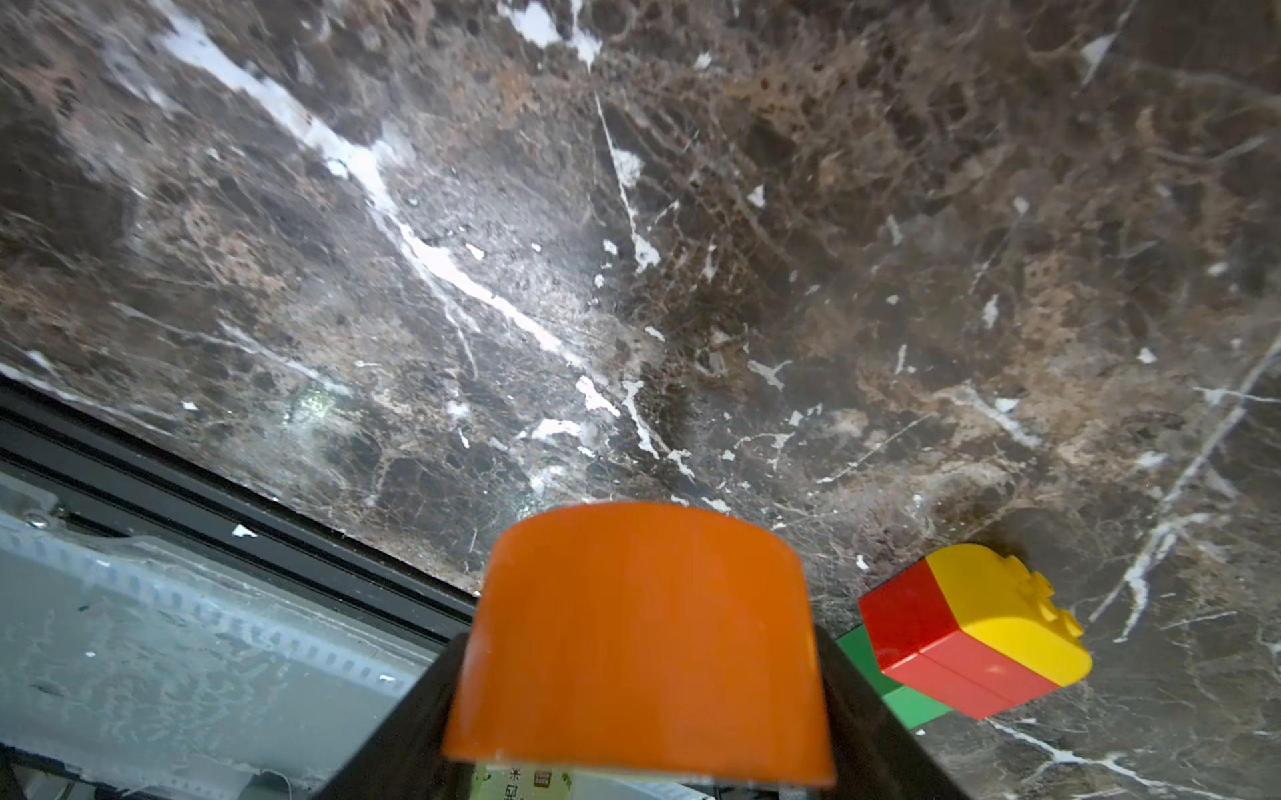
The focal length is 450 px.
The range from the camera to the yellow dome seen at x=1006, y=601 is 16.9 cm.
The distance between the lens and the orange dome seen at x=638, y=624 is 6.3 cm.
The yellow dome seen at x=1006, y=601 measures 3.6 cm across.
